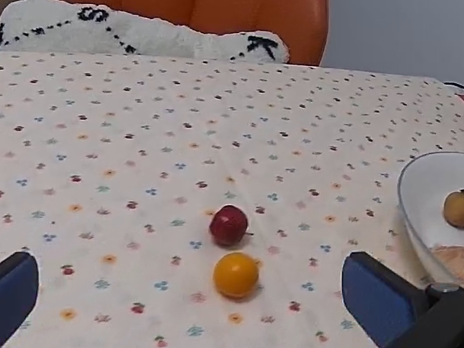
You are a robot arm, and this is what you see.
How wide is the small orange fruit at (237,272), so I know how far to open the claw? Use mm.
25 millimeters
I'm trying to tell which is farther from the camera, the small orange fruit at (237,272) or the white plate at (429,178).
The white plate
